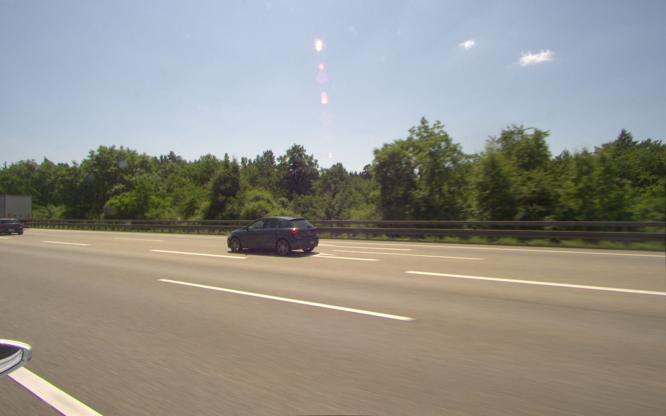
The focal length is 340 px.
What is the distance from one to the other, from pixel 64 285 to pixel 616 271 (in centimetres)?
1347

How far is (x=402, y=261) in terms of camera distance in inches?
429

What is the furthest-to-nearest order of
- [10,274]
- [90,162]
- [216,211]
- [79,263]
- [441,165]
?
[90,162] > [216,211] > [441,165] > [79,263] > [10,274]

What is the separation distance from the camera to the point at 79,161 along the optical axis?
5059cm

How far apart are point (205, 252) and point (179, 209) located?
32078 millimetres

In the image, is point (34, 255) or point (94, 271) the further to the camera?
point (34, 255)

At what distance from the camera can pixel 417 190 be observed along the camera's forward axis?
27.5 meters

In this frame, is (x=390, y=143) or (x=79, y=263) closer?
(x=79, y=263)

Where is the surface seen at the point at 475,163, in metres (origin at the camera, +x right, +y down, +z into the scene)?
(10.92, -3.76, 26.26)

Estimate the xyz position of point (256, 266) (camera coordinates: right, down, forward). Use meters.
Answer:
(-2.26, 1.49, 10.07)

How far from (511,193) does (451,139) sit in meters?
7.55

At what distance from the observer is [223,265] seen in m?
10.4

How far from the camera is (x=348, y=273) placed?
8.82m

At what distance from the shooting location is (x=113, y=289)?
7013mm

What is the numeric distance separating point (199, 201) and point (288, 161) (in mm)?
39531

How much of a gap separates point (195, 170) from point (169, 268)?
6673 cm

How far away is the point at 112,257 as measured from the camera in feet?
40.5

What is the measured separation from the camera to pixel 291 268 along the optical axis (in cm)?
971

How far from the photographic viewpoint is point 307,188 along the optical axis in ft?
261

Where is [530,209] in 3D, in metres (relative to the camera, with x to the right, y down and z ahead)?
(11.96, -0.25, 20.65)

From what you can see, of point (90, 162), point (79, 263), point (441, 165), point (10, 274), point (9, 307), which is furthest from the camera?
point (90, 162)

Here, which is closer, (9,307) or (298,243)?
(9,307)

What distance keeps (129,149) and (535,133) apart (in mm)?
58377
